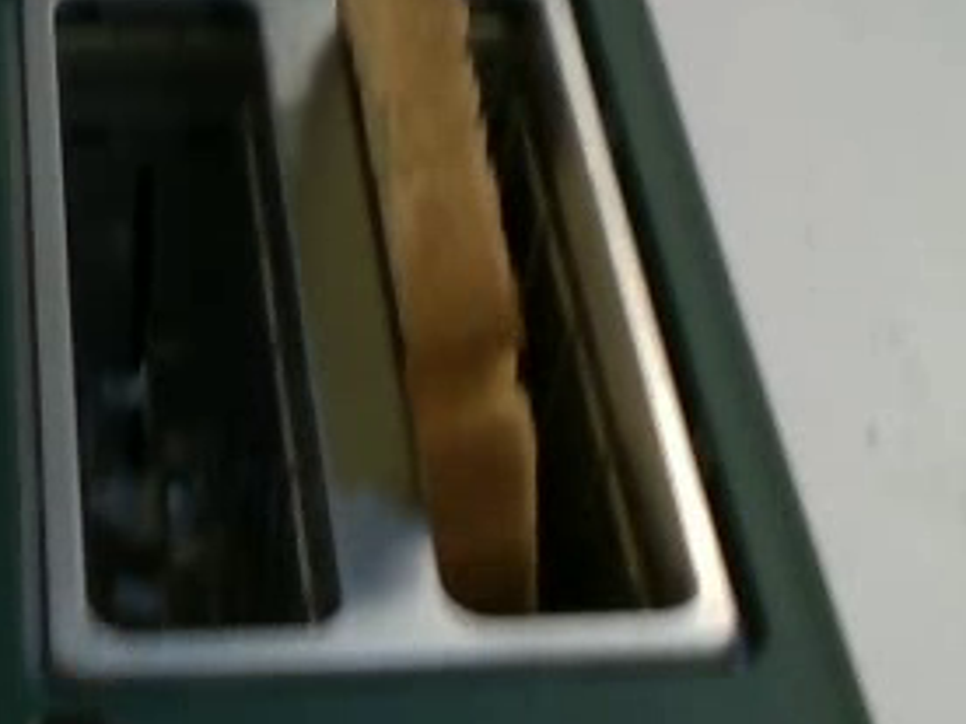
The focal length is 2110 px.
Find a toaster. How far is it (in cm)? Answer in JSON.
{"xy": [750, 718], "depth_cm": 28.1}
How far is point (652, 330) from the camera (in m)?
0.32
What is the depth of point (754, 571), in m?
0.30
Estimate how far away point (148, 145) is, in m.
0.40
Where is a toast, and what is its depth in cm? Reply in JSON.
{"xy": [435, 229], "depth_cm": 27.6}
